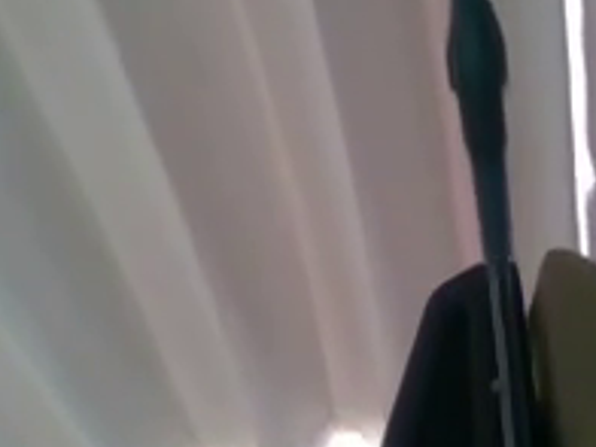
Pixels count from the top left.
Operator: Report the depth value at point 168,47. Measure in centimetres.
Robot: around 93.0 centimetres
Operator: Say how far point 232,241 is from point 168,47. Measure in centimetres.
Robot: around 22.7 centimetres
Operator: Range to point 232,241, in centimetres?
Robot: around 106.8 centimetres
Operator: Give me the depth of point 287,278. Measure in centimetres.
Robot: around 110.2 centimetres
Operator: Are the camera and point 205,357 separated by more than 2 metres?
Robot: no
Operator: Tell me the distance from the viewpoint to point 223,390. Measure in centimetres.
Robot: around 122.8 centimetres
